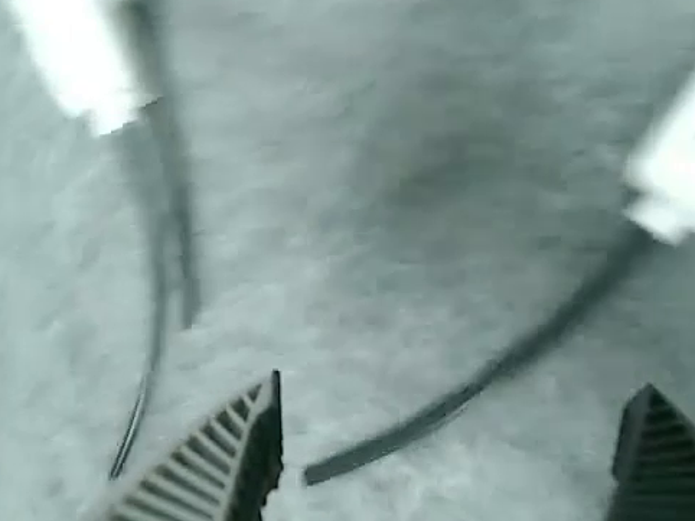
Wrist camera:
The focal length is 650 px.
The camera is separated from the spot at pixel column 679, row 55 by 17.8cm.
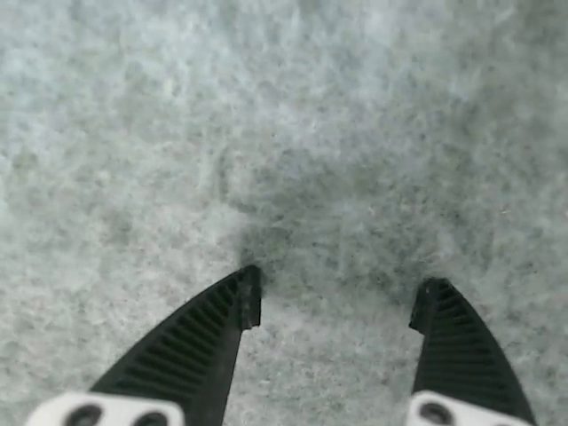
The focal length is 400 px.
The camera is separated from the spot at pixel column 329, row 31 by 9.9cm.
